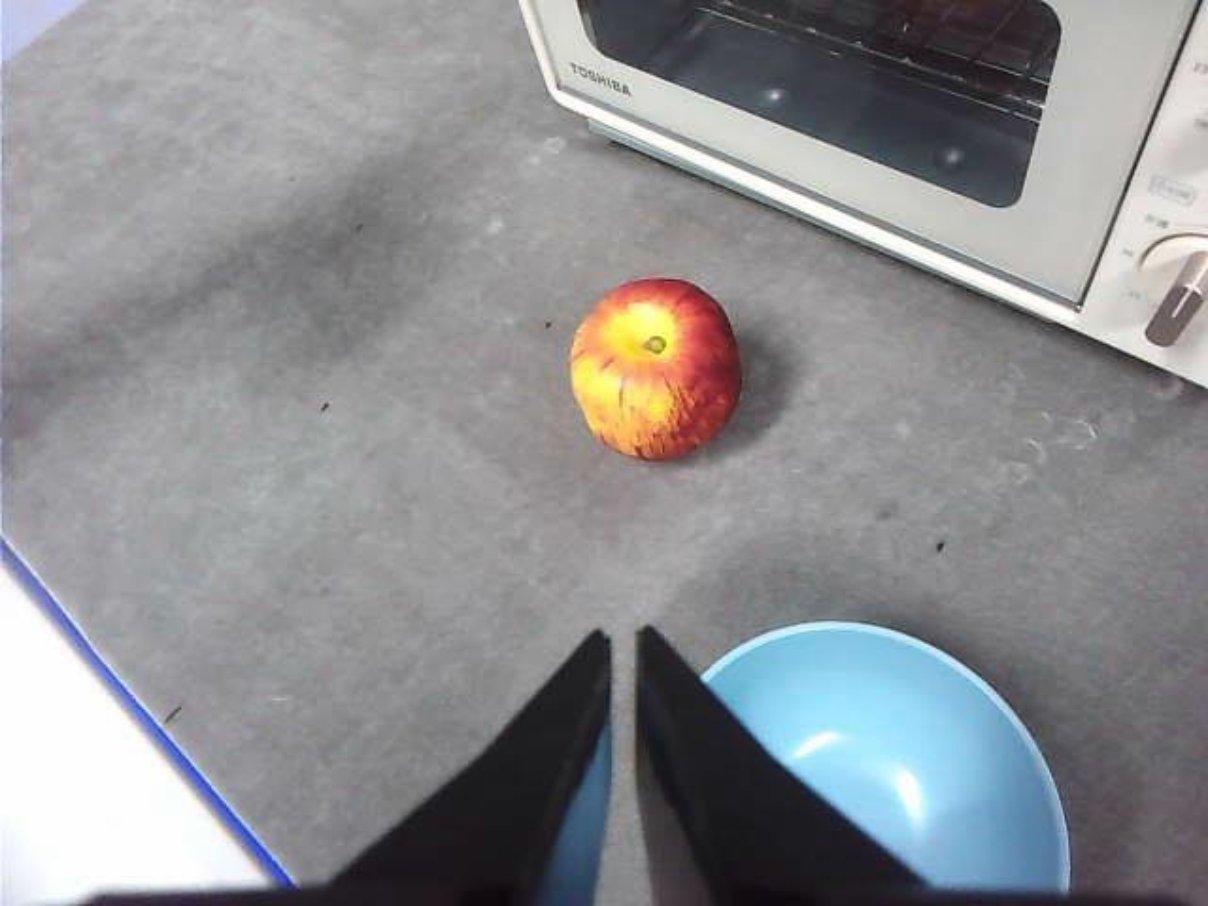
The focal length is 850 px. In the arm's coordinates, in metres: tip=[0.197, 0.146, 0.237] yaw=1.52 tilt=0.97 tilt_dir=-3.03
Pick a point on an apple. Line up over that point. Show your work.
Apple: pixel (655, 369)
Spot straight below the gripper: (760, 868)
Gap right in the image ≈ -0.020 m
Gap up in the image ≈ 0.170 m
Image right, in the arm's axes = (cos(yaw), sin(yaw)) = (cos(1.52), sin(1.52)) = (0.051, 0.999)
Image up, in the arm's axes = (-sin(yaw), cos(yaw)) = (-0.999, 0.051)
Move = gap right × image right + gap up × image up = -0.020 × (0.051, 0.999) + 0.170 × (-0.999, 0.051) = (-0.171, -0.011) m
New position = tip + move = (0.197, 0.146) + (-0.171, -0.011) = (0.026, 0.135) m
Distance to move = √((-0.171)² + (-0.011)²) = 0.171 m
Already lined up (within 0.02 m)? 0.171 ≥ 0.02, so no
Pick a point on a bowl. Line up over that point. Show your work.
Bowl: pixel (888, 755)
Spot straight below the gripper: (760, 868)
Gap right in the image ≈ 0.048 m
Gap up in the image ≈ 0.034 m
Image right, in the arm's axes = (cos(yaw), sin(yaw)) = (cos(1.52), sin(1.52)) = (0.051, 0.999)
Image up, in the arm's axes = (-sin(yaw), cos(yaw)) = (-0.999, 0.051)
Move = gap right × image right + gap up × image up = 0.048 × (0.051, 0.999) + 0.034 × (-0.999, 0.051) = (-0.032, 0.050) m
New position = tip + move = (0.197, 0.146) + (-0.032, 0.050) = (0.165, 0.196) m
Distance to move = √((-0.032)² + 0.050²) = 0.059 m
Already lined up (within 0.02 m)? 0.059 ≥ 0.02, so no
